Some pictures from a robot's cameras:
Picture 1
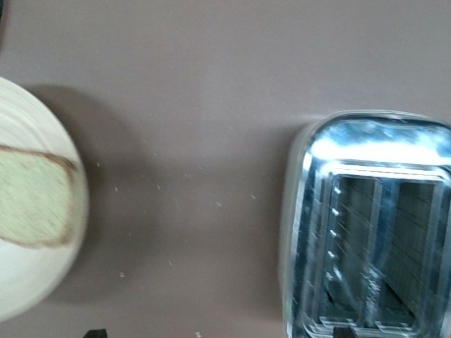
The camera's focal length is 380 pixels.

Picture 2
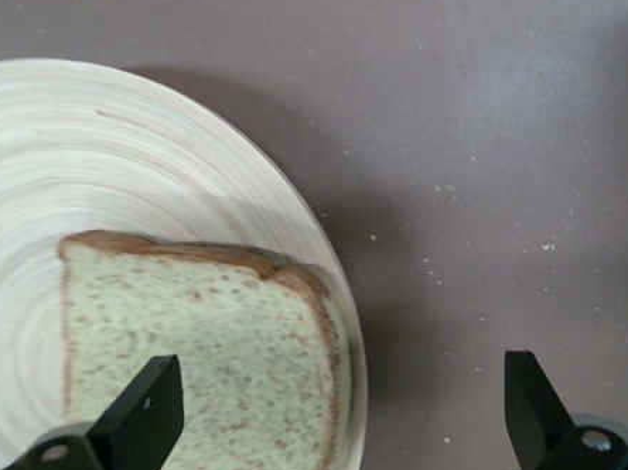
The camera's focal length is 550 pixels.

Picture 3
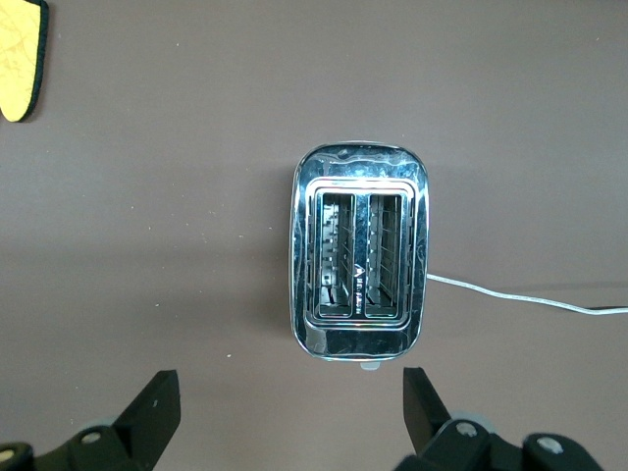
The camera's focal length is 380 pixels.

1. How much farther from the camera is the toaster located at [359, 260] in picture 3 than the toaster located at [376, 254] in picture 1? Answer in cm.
8.5
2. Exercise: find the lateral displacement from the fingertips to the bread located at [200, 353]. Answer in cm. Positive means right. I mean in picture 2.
-6.8
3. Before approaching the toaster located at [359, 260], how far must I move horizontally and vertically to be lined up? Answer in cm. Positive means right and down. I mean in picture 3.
[+6.2, -0.3]
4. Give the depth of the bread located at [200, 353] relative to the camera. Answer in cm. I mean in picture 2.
24.1
